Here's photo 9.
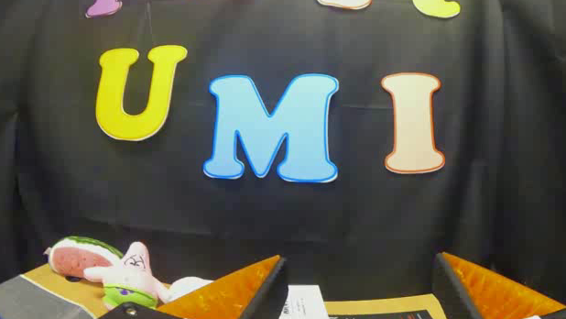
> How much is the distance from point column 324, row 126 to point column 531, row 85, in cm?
58.9
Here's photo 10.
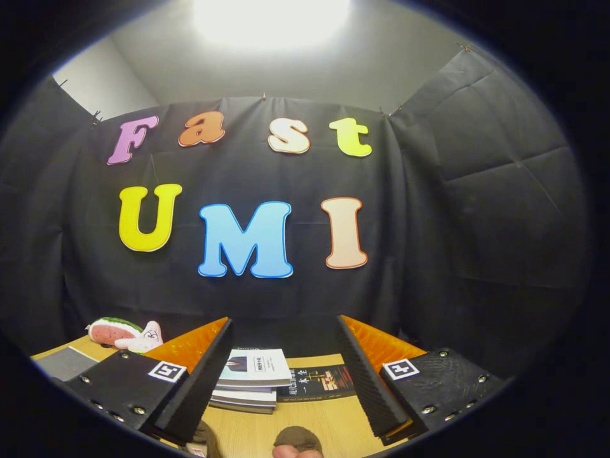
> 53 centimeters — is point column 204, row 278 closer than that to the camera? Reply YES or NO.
NO
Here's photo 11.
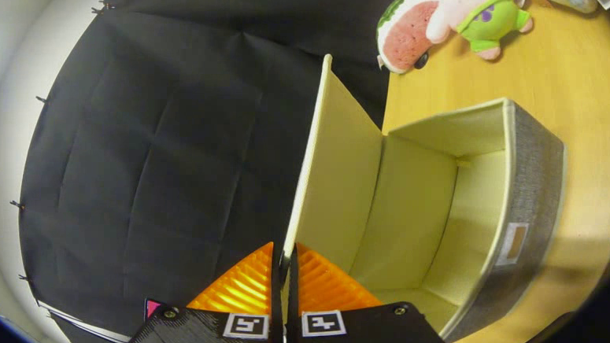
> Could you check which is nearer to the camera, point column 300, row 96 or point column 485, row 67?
point column 485, row 67
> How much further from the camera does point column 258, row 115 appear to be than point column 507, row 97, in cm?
64.7
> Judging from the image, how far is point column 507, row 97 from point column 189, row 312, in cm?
47.2
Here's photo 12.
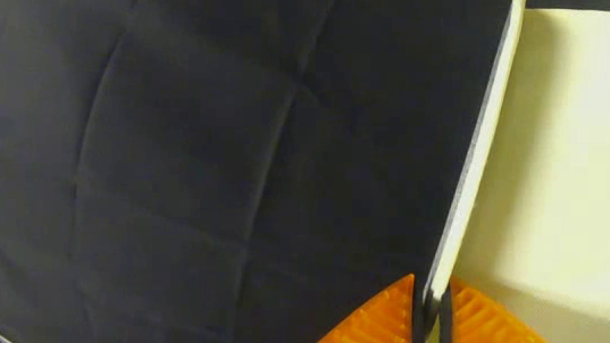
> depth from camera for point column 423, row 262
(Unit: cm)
72.3
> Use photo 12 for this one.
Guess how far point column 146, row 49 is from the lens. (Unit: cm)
61.2
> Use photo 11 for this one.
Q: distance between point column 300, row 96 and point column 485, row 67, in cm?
75.0
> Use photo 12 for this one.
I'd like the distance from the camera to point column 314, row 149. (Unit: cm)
66.2
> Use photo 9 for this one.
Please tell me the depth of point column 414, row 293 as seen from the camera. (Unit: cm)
74.5
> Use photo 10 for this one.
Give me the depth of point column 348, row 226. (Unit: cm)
80.9
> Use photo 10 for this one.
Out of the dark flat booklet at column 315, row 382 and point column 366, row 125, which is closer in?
dark flat booklet at column 315, row 382
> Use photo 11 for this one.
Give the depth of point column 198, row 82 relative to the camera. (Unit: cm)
88.9
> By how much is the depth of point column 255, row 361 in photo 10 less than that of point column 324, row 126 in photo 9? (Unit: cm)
34.6
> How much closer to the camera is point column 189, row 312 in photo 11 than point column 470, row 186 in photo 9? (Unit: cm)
66.3
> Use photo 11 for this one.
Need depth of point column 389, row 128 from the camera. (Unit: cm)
69.5
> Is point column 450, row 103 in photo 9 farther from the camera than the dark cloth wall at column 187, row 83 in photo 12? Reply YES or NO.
YES
